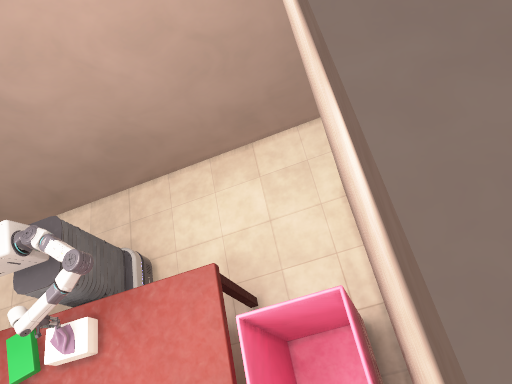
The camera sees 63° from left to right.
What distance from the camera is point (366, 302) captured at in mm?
2522

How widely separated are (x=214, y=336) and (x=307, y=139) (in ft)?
5.669

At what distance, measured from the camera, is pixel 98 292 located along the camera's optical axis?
2573 mm

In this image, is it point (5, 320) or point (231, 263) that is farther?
point (5, 320)

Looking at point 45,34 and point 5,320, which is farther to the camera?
point 5,320

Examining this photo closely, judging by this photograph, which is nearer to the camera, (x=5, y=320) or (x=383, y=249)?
(x=383, y=249)

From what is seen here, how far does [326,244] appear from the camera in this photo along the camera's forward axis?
2.762 meters

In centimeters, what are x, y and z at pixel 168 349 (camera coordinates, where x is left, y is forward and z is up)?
(42.6, 201.5, -76.6)

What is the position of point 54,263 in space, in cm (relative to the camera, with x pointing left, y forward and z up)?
(111.8, 229.7, -39.7)

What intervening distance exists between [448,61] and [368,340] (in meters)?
2.219

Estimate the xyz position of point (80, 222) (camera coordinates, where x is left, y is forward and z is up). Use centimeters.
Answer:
(150.7, 355.5, -26.2)

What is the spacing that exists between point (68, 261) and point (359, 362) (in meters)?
1.665

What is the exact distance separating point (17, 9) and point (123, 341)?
1.738 m

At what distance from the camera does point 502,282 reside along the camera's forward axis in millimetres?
252

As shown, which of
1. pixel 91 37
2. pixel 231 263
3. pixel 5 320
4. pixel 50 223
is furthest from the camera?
pixel 5 320

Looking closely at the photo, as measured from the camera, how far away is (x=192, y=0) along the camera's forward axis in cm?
218.1

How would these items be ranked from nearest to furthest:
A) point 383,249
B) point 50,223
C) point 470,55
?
point 470,55, point 383,249, point 50,223

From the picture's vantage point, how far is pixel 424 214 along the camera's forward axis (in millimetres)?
285

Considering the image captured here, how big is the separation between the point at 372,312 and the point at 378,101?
2370mm

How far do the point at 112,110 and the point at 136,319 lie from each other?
4.524ft

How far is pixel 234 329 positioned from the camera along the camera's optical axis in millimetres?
2714

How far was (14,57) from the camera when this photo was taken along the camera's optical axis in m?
2.264

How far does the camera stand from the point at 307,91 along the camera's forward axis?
2945 millimetres
